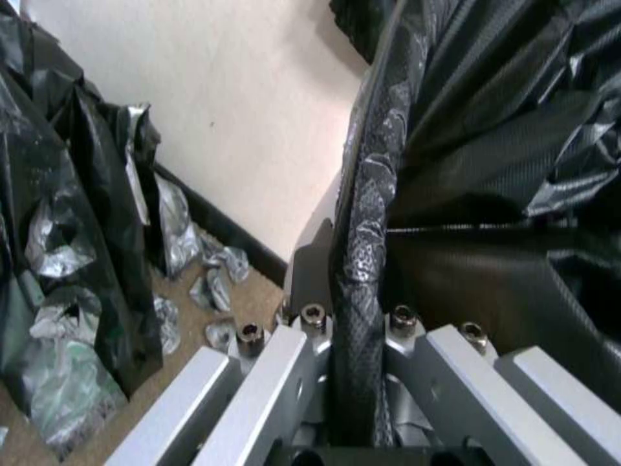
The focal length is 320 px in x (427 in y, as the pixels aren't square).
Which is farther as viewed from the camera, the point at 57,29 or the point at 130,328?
the point at 57,29

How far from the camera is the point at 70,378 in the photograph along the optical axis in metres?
0.308

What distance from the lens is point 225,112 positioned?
0.484 meters

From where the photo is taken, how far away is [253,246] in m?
0.619

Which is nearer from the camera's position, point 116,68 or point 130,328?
point 130,328

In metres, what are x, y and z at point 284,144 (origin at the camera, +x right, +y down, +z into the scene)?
(-0.040, -0.105, 0.500)

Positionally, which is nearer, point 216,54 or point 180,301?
point 216,54

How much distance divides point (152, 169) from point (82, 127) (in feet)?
0.292

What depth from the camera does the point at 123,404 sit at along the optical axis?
1.118 ft

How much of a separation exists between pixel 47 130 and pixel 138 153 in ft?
0.448

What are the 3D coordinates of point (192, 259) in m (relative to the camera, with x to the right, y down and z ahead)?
(-0.193, 0.033, 0.521)

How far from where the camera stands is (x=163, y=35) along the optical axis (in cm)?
43.2

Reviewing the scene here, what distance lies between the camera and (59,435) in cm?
30.4

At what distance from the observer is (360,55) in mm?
393

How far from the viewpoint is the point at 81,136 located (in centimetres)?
36.0

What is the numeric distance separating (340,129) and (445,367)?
424mm

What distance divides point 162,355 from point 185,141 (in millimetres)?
253

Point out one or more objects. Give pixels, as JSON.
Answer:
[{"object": "trash bag", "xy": [492, 130]}]
